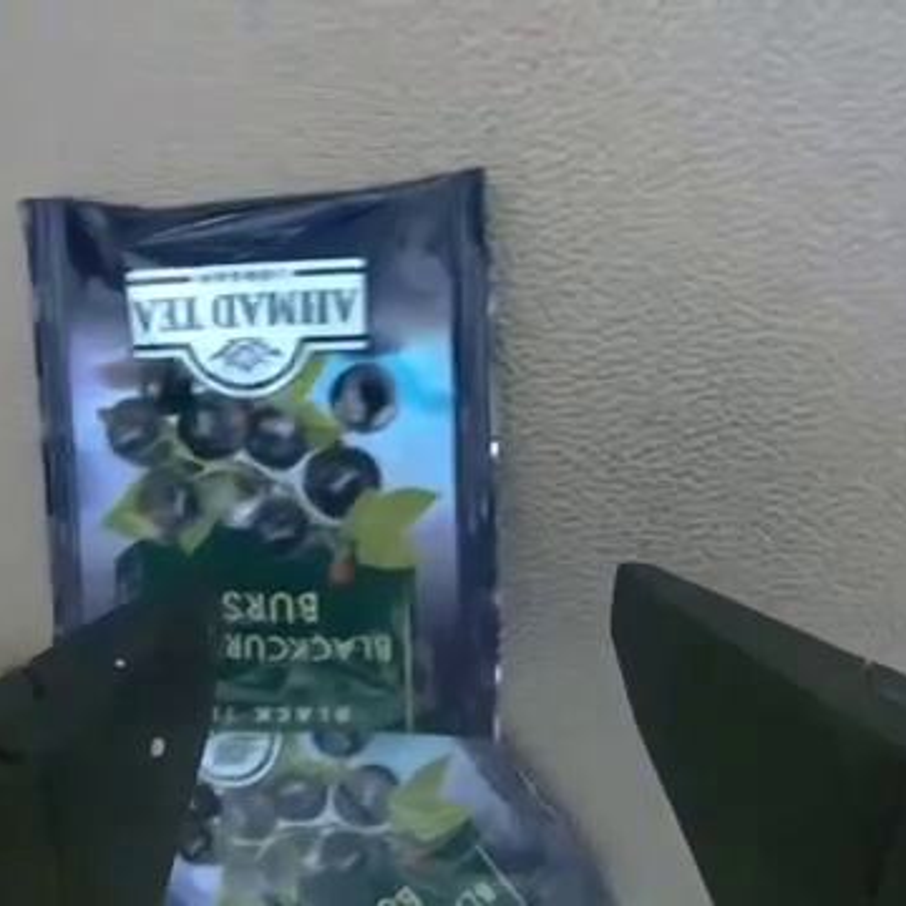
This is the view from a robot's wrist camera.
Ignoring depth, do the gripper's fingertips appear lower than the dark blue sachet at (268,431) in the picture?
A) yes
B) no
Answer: A
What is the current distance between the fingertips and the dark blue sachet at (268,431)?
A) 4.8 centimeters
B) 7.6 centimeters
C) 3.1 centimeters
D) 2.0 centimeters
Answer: C
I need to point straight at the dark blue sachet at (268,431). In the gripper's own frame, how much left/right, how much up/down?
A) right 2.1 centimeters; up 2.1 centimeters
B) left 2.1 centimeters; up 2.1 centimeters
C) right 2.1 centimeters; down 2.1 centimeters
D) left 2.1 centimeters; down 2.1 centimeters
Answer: B
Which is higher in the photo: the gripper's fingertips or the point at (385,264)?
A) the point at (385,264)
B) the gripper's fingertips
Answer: A
